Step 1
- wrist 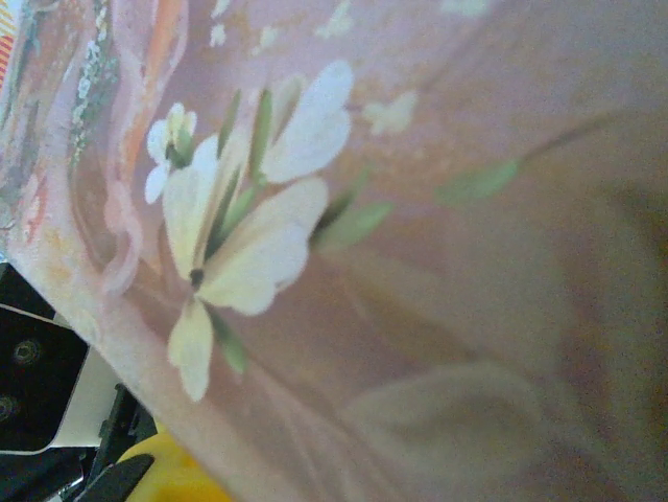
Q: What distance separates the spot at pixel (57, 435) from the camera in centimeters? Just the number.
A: 14.1
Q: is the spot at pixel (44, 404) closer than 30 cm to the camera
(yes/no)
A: Yes
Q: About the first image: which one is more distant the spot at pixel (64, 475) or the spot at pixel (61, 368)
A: spot at pixel (64, 475)
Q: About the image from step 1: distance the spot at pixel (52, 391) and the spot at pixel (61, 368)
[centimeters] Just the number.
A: 0.8
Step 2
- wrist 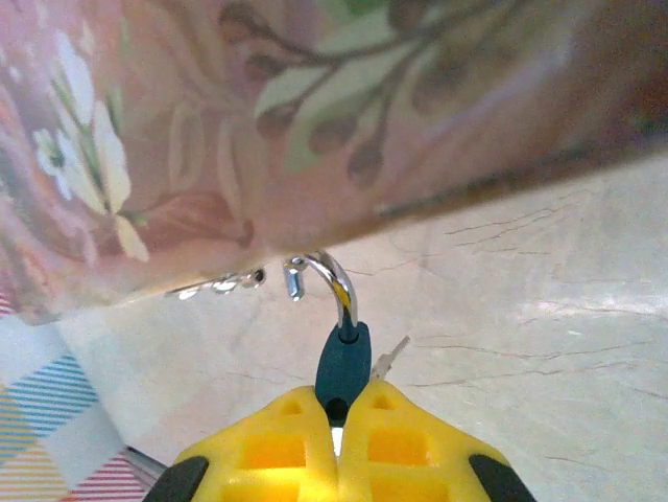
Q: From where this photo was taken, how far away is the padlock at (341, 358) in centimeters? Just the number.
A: 9.4
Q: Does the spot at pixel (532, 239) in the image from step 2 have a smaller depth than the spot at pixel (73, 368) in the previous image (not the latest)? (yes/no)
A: Yes
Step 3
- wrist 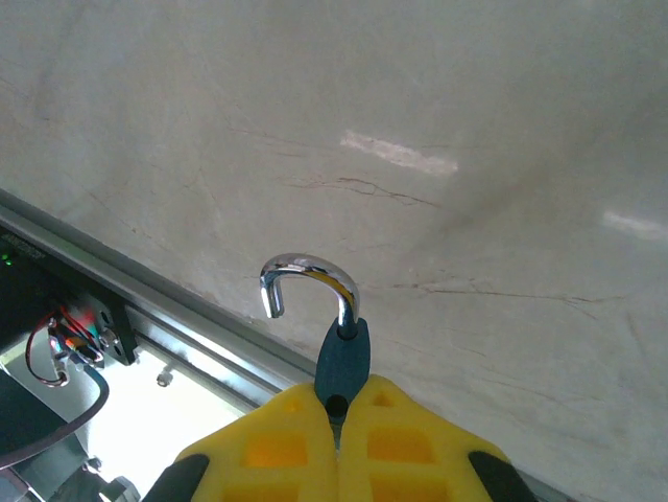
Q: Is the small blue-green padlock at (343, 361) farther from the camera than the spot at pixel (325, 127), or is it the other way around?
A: spot at pixel (325, 127)
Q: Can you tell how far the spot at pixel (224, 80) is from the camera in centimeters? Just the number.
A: 13.4
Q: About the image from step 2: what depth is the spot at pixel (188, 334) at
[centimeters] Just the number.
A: 27.9
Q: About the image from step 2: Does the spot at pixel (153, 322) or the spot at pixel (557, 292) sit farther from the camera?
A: spot at pixel (153, 322)
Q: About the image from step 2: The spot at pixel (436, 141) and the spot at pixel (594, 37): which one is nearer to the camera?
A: spot at pixel (594, 37)
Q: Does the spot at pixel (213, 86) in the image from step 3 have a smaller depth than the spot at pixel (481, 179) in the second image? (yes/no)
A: No
